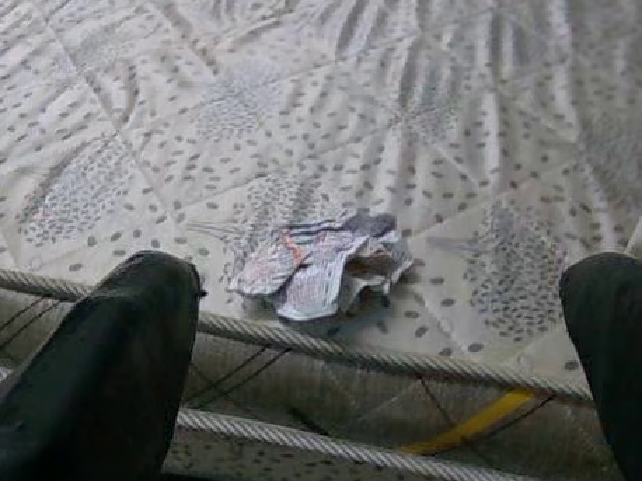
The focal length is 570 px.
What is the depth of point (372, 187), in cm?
40.1
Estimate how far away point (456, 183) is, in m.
0.407
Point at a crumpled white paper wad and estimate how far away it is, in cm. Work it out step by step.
Pixel: (324, 264)
Edge pixels: (229, 286), (407, 250)
Size in the image = √((407 - 229)² + (286 - 250)²) = 182 px
Real size ≈ 10.7 cm
Distance from the camera = focal length × real size / size in the image = 570 × 10.7 / 182 = 33.5 cm
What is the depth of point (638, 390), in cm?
7.9
